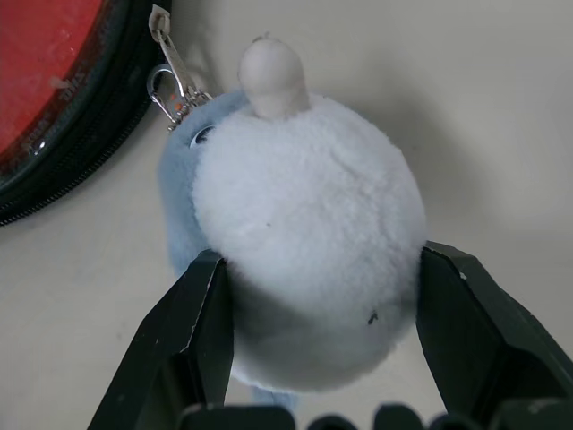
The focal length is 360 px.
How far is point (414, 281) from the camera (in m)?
0.085
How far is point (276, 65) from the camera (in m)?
0.076
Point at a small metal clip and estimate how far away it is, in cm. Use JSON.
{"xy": [193, 98], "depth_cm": 13.4}
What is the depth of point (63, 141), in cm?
13.2
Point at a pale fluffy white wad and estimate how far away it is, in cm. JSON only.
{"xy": [309, 205], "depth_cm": 7.7}
